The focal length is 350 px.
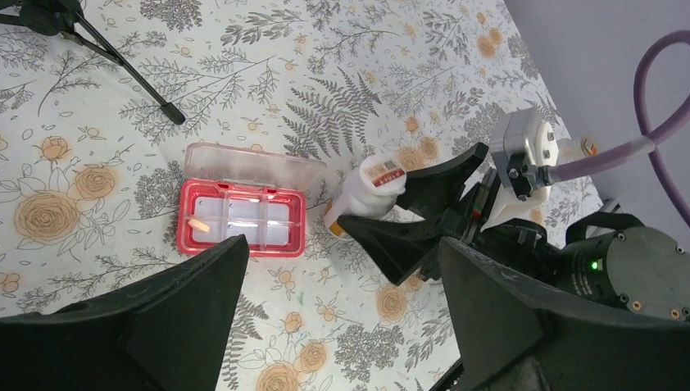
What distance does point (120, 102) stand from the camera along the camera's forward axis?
31.3 cm

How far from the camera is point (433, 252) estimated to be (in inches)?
10.47

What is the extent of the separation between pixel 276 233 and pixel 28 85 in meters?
0.236

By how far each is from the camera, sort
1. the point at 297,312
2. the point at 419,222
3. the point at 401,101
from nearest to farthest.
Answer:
the point at 419,222 < the point at 297,312 < the point at 401,101

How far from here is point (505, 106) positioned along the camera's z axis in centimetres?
56.6

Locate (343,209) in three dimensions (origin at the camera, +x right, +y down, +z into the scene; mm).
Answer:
(-1, 13, 317)

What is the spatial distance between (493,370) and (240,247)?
9.7cm

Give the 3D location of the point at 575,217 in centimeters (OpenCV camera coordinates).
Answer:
(39.2, 3.8, 59.2)

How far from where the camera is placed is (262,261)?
0.340 m

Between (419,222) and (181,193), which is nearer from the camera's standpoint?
(419,222)

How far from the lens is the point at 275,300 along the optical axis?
0.338 m

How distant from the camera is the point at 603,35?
0.574 metres

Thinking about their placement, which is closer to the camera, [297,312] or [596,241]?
[596,241]

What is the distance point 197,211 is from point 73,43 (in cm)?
18.0

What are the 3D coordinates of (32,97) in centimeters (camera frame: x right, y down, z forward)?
(-25.3, -8.0, 28.5)

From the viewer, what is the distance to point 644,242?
20.2 centimetres

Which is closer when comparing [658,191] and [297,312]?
[297,312]

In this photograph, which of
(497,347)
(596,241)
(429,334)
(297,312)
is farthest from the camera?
(429,334)

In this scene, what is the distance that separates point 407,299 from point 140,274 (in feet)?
0.899

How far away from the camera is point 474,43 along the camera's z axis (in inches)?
22.27

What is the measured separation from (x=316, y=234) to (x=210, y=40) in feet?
0.749

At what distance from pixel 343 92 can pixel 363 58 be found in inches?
2.45

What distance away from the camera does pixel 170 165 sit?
0.321m
